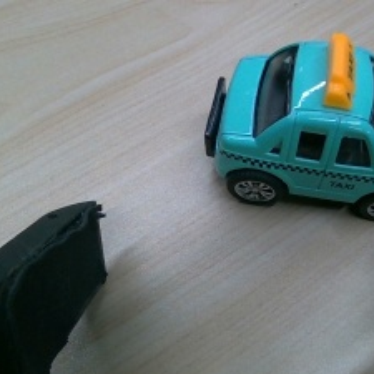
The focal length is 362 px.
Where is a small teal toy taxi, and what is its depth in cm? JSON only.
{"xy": [333, 125], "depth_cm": 8.6}
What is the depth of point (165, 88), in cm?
13.0
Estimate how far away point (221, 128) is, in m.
0.099
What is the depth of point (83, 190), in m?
0.112
